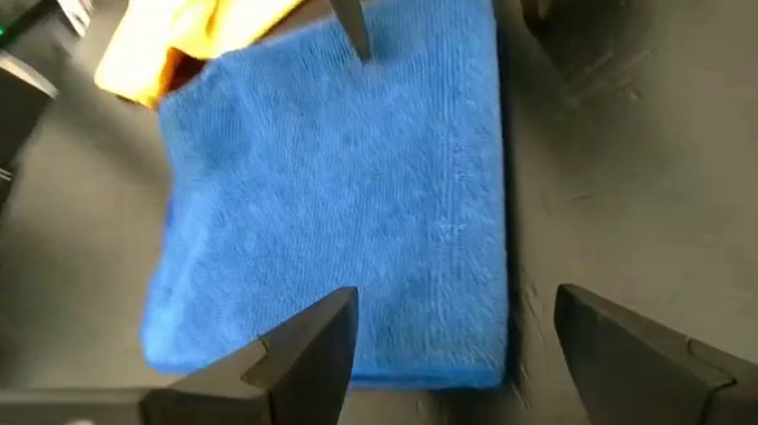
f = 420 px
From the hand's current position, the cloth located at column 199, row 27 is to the left.
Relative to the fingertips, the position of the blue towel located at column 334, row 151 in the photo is higher.
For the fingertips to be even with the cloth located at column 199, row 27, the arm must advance 17 cm.
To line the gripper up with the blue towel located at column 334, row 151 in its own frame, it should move 4 cm to the left and 3 cm up.
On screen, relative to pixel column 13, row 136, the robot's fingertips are lower.
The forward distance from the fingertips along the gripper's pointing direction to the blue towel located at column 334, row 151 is 6 cm.
